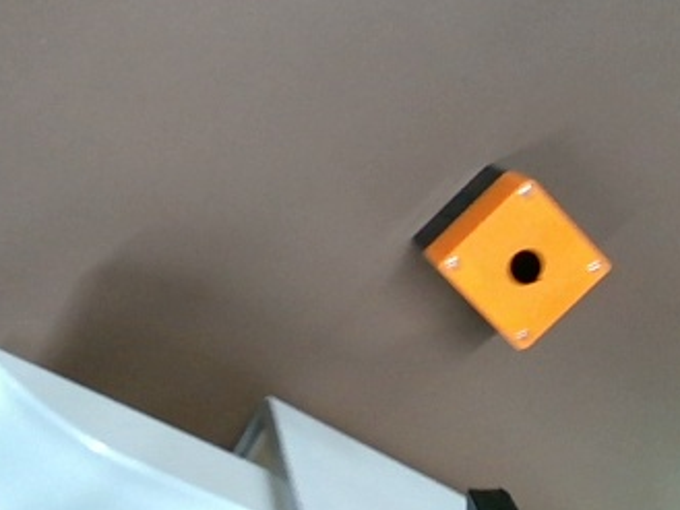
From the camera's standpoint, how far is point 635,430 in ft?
1.937

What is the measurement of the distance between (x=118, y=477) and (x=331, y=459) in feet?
0.411

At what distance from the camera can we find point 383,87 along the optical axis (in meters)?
0.493

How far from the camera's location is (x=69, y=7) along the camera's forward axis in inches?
17.70

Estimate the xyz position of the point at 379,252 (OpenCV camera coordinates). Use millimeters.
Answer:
(24, -2, 521)

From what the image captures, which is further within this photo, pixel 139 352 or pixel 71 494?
pixel 139 352

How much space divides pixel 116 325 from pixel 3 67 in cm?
17.3

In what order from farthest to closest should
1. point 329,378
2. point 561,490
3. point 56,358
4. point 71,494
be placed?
1. point 561,490
2. point 329,378
3. point 56,358
4. point 71,494

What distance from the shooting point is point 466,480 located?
0.578 m

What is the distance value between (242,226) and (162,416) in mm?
139

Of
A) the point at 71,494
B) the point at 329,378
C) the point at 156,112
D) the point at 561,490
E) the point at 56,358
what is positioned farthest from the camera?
the point at 561,490

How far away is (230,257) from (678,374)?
32.8 centimetres

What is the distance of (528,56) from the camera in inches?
19.82

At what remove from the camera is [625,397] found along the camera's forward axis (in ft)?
1.908

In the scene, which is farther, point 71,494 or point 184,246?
point 184,246

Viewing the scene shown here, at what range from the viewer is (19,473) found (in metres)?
0.431

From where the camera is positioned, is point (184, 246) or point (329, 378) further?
point (329, 378)

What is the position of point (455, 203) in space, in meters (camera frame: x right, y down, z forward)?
(0.073, -0.034, 0.520)

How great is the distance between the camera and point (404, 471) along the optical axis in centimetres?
55.1

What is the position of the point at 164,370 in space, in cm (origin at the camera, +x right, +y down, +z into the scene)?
(-11.5, 7.5, 51.9)

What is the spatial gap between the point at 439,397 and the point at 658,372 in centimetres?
15.8

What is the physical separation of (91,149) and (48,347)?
0.432 ft

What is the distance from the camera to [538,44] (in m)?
0.502
